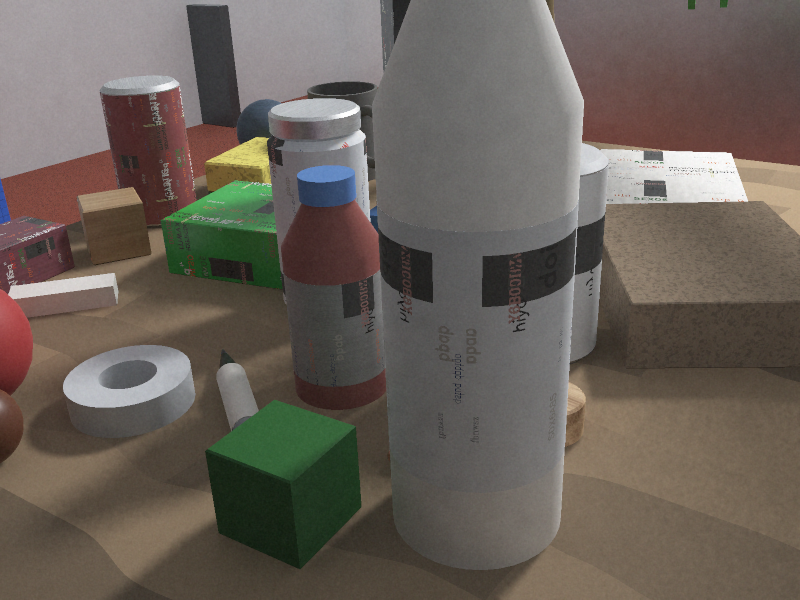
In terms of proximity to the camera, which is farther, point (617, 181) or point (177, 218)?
point (617, 181)

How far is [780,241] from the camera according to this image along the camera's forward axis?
54.7 cm

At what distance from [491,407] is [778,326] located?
24.2cm

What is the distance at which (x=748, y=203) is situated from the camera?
0.615 meters

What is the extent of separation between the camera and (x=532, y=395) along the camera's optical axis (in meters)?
0.318

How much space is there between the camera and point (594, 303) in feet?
1.603

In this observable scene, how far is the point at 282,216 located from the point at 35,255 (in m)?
0.220

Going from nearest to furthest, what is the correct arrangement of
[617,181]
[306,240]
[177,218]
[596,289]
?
[306,240] < [596,289] < [177,218] < [617,181]

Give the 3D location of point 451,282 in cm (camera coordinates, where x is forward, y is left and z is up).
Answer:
(29.5, -1.8, 0.6)

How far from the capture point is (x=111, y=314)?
1.920ft

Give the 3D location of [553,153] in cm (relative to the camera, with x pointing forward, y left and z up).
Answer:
(28.1, -5.1, 4.9)

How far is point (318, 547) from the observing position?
1.184 ft

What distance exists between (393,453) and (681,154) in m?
0.574

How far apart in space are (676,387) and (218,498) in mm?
260

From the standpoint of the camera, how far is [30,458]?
433 mm

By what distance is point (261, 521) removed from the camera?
353 mm

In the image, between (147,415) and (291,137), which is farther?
(291,137)
